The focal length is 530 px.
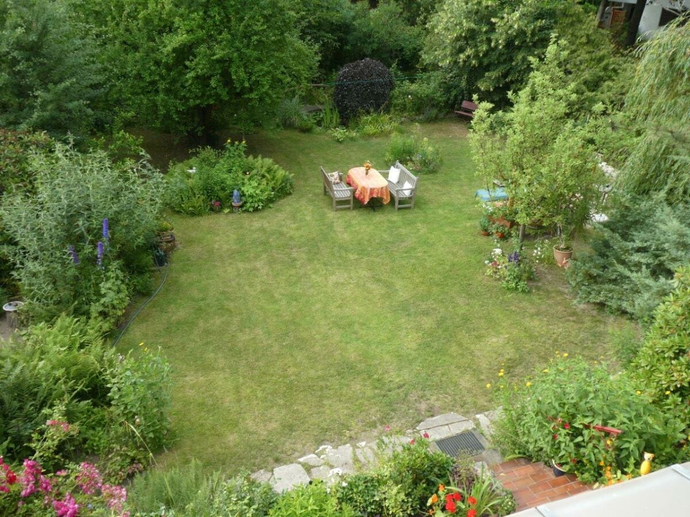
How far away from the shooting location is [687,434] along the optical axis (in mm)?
4602

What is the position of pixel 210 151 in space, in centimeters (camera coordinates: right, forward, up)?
(-317, 1241, 253)

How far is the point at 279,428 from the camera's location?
20.1 ft

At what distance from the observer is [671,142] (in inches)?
299

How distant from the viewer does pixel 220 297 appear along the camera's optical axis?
28.4 ft

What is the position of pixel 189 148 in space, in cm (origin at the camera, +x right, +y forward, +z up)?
(-418, 1415, 296)

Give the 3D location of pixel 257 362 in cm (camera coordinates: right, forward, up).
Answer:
(-120, 723, -143)

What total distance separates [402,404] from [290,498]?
251cm

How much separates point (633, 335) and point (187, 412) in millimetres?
5491

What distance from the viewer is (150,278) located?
892 centimetres

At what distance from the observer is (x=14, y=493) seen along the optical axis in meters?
4.34

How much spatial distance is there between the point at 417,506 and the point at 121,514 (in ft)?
7.74

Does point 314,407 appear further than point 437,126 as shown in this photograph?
No

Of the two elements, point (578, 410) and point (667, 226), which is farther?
point (667, 226)

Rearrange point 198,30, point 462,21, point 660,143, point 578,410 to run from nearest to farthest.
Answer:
1. point 578,410
2. point 660,143
3. point 198,30
4. point 462,21

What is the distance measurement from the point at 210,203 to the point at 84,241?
12.8 feet

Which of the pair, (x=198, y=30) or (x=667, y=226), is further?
(x=198, y=30)

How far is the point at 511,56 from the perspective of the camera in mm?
15109

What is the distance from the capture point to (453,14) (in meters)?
15.5

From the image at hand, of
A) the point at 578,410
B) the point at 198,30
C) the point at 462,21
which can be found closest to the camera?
the point at 578,410

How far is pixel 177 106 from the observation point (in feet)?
39.4

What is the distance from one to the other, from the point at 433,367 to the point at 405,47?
15093 millimetres

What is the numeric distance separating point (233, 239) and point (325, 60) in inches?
444
